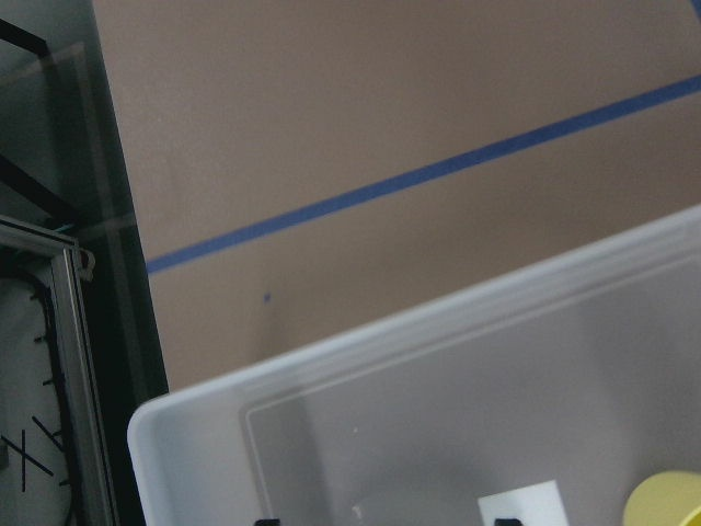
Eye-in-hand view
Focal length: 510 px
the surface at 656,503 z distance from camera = 250 mm
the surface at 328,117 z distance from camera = 345 mm
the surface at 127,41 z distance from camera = 382 mm
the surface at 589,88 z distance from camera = 317 mm
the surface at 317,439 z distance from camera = 311 mm
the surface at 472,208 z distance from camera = 319 mm
